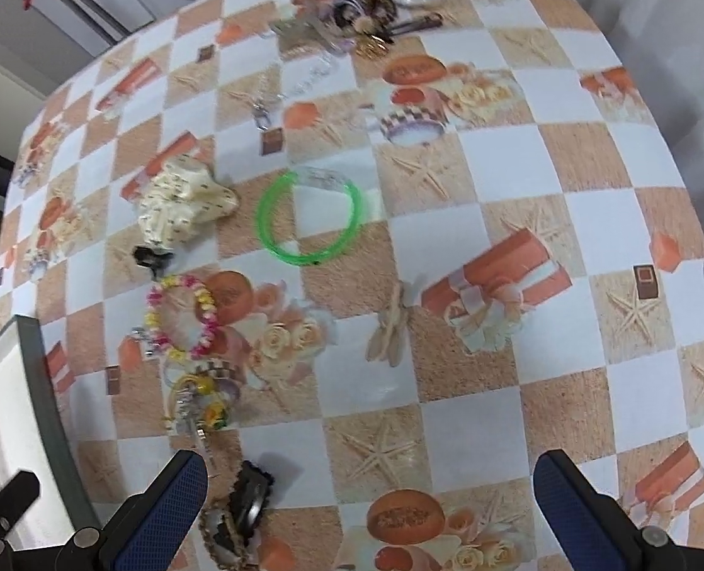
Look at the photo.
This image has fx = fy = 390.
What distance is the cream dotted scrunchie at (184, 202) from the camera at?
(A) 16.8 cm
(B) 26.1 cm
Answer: B
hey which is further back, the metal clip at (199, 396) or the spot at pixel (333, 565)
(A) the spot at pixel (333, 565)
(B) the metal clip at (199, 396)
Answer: B
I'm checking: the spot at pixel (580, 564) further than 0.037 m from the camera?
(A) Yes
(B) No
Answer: A
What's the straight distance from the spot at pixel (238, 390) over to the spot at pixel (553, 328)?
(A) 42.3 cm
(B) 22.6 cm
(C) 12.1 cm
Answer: B
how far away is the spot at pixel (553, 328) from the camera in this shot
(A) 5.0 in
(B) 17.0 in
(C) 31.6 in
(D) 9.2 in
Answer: D
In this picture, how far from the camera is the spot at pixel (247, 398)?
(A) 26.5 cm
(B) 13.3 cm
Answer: A
